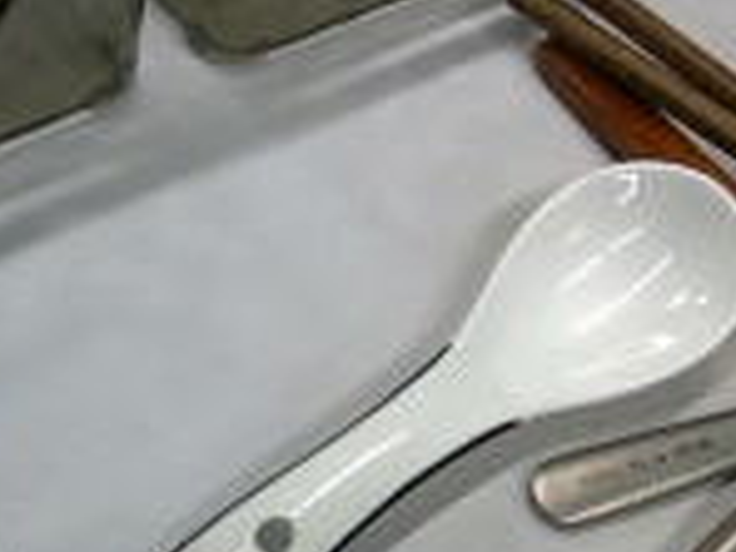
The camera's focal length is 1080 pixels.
How far does the camera sit from the white ceramic spoon at [479, 395]?
[a] 21 mm [b] 188 mm [c] 90 mm [d] 43 mm
[b] 188 mm
Say which is more distant from the camera: point [693, 87] or point [211, 464].
[a] point [211, 464] [b] point [693, 87]
[b] point [693, 87]
What's the z-distance of point [718, 206] from the camera?
[a] 217 mm [b] 334 mm [c] 515 mm [d] 140 mm
[a] 217 mm
I'd like to know the distance between the white ceramic spoon at [479, 395] and point [693, 87].
[a] 109 mm [b] 45 mm [c] 70 mm
[a] 109 mm
Looking at this photo, what's the depth of point [156, 216]?
[a] 335 mm [b] 131 mm [c] 209 mm [d] 82 mm
[c] 209 mm
What is the depth value of point [52, 400]?
[a] 179 mm [b] 374 mm
[a] 179 mm
